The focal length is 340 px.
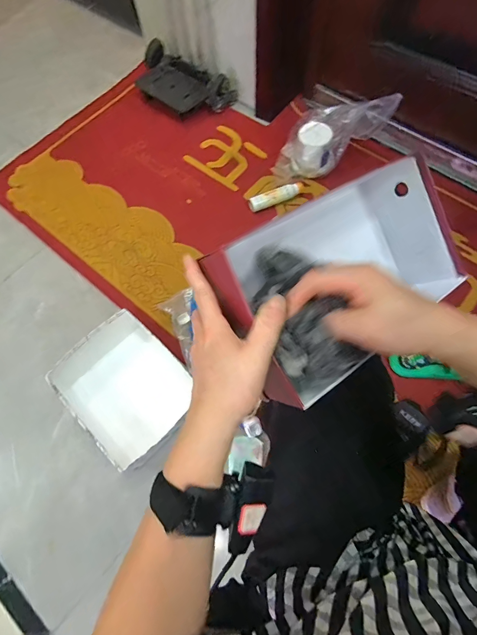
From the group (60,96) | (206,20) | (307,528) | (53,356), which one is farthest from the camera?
(60,96)

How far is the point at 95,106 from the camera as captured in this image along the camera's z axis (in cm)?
129.3

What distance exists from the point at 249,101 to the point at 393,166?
1022 mm

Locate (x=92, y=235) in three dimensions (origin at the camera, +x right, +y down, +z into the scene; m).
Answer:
(-0.468, -0.263, 1.092)

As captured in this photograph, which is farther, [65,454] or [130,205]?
[130,205]

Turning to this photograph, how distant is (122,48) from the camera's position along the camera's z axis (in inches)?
55.88

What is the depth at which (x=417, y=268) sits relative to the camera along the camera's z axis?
47.4cm

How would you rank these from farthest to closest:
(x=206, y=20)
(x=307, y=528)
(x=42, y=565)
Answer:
1. (x=206, y=20)
2. (x=42, y=565)
3. (x=307, y=528)

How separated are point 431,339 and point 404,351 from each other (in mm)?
21

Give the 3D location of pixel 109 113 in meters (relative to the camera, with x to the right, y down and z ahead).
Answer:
(-0.484, -0.764, 1.275)

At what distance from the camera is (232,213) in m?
1.12

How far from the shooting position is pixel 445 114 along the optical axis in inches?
41.48

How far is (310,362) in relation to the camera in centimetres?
29.8

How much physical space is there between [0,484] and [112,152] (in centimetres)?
108.9

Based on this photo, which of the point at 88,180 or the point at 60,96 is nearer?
the point at 88,180

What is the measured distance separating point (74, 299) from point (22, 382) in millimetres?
272

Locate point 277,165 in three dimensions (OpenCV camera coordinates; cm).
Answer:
(13.5, -52.3, 117.4)

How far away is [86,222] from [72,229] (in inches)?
1.92

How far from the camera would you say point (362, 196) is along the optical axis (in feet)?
1.56

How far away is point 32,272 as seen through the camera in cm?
106.7

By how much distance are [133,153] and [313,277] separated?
117.4cm

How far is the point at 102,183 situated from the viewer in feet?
3.93

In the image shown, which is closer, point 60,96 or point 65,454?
point 65,454
